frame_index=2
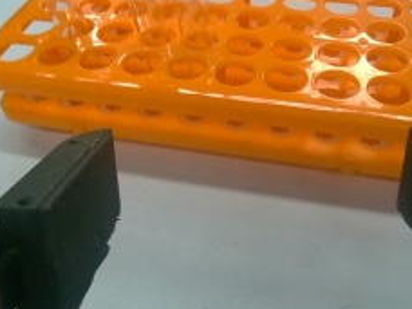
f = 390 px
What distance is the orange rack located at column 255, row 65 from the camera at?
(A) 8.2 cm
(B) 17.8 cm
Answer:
(B)
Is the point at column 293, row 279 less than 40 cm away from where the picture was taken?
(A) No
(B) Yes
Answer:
(B)
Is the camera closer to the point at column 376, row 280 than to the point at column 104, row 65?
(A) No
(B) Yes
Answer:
(B)
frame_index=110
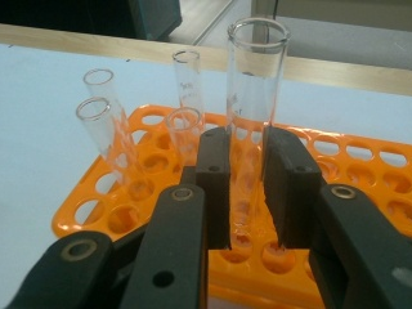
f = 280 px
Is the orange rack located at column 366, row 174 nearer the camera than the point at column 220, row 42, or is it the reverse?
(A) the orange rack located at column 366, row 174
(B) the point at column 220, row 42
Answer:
(A)
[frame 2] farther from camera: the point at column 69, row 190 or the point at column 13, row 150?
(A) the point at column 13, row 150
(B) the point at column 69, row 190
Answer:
(A)
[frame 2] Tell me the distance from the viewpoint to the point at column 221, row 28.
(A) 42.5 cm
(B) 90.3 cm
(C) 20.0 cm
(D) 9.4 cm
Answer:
(C)
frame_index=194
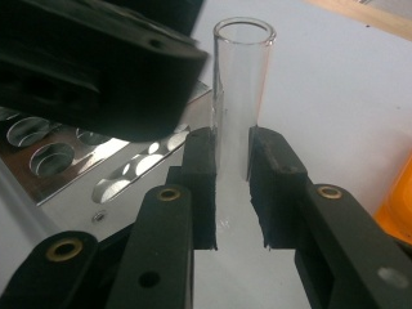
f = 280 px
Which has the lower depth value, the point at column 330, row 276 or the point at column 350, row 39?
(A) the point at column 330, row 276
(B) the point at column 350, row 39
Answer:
(A)
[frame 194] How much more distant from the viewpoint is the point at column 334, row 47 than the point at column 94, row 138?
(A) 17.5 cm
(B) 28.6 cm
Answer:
(A)
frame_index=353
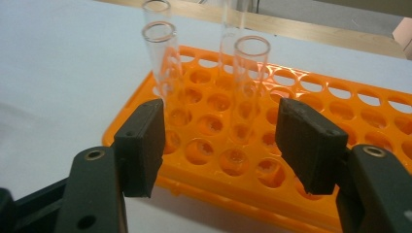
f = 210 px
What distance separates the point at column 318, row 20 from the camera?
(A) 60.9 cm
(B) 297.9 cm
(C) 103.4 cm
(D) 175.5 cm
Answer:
(D)
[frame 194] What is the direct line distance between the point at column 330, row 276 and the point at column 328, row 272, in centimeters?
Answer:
0.1 cm
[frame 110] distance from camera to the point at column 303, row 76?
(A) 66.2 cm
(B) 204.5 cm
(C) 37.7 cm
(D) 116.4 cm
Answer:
(C)
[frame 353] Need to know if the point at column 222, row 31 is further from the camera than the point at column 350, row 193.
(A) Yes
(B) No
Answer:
(A)
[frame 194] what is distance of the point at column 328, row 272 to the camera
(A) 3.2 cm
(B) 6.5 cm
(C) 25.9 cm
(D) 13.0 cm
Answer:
(B)
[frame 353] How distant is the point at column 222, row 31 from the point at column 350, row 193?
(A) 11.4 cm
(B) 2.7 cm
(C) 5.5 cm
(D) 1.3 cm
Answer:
(A)
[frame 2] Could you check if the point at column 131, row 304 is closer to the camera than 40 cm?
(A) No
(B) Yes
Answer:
(B)
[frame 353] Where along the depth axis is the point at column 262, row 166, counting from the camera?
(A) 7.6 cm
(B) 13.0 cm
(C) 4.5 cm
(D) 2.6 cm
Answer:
(B)
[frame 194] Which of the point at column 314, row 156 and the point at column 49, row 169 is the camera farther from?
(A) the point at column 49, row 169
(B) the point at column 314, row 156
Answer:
(B)
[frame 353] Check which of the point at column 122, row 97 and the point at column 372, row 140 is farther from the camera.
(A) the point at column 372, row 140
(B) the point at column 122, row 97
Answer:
(B)
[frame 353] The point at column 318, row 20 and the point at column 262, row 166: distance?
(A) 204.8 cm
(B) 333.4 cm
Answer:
(A)
